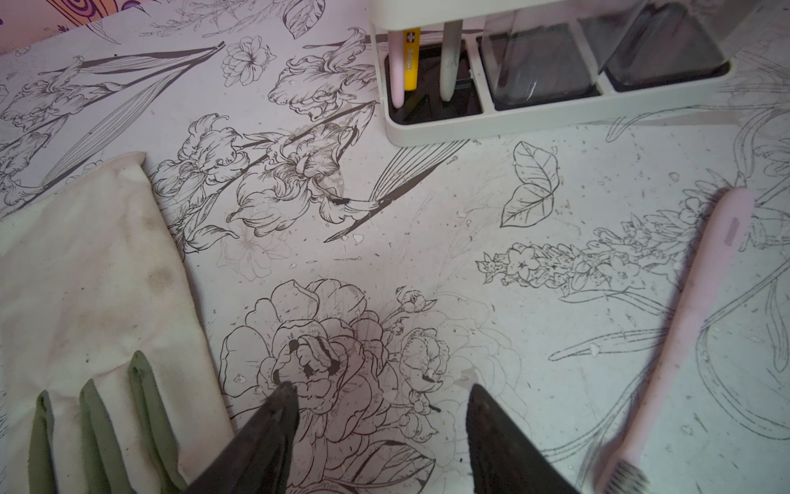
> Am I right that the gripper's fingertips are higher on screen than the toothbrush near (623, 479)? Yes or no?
yes
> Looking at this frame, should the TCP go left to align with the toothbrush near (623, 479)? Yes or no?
no
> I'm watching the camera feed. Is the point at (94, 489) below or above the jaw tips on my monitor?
below
